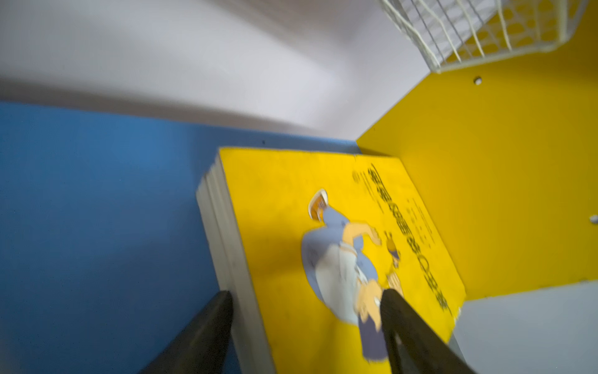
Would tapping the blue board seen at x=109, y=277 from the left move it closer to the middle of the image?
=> yes
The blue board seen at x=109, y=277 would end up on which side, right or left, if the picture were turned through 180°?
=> right
